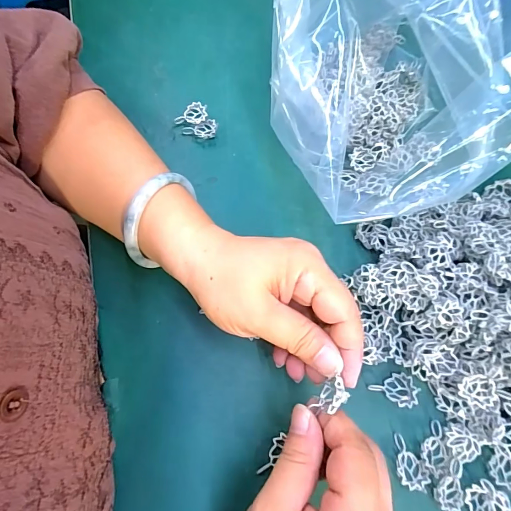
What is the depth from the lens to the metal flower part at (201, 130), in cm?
33.4
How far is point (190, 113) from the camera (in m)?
0.334
